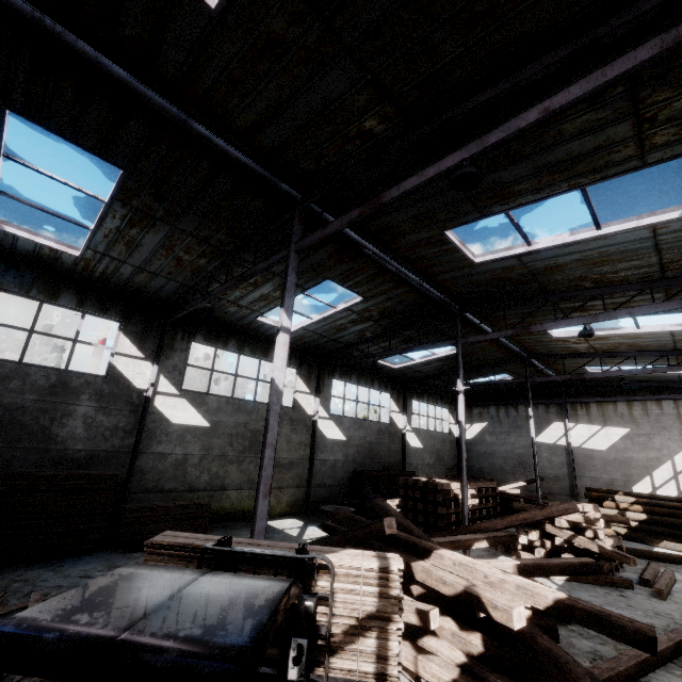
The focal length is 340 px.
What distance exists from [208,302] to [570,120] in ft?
31.0

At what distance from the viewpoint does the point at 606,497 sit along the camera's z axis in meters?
17.6

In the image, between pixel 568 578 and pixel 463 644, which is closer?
pixel 463 644

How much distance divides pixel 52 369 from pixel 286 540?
9284mm

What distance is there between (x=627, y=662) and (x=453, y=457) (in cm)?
2280

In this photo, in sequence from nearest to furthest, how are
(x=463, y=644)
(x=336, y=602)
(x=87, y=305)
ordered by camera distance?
1. (x=336, y=602)
2. (x=463, y=644)
3. (x=87, y=305)

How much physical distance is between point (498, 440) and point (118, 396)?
2499cm

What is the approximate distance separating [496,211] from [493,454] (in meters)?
23.2

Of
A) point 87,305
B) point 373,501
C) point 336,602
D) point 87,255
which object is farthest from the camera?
point 87,305

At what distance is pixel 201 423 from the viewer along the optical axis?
13523mm

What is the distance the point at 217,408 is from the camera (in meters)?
14.1

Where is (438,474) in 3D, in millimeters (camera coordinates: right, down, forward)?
(7242, 9933, 25328)

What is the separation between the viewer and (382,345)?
1742 cm

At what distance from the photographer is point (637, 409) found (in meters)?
20.9

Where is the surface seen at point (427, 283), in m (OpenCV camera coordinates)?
(3.00, -1.97, 11.79)

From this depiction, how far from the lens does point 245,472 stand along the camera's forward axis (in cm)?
1451

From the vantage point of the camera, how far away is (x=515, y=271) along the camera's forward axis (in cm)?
1006

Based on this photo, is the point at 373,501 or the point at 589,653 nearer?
the point at 589,653

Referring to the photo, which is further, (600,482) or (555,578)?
(600,482)

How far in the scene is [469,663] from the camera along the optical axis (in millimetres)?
4836

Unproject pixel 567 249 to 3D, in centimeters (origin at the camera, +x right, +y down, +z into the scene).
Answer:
(573, -231, 863)

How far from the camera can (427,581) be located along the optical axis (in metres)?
5.63

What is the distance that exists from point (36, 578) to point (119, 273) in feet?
27.1
